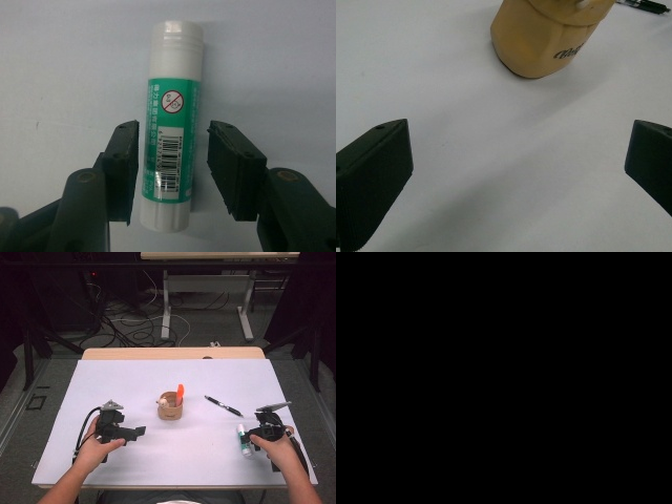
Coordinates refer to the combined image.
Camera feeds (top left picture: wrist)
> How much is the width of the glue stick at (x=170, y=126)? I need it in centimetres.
2.3 cm, roughly.
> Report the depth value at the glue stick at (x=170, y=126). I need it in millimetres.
Depth: 104 mm.
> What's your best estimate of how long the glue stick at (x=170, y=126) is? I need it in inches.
Best guess, 3.8 in.
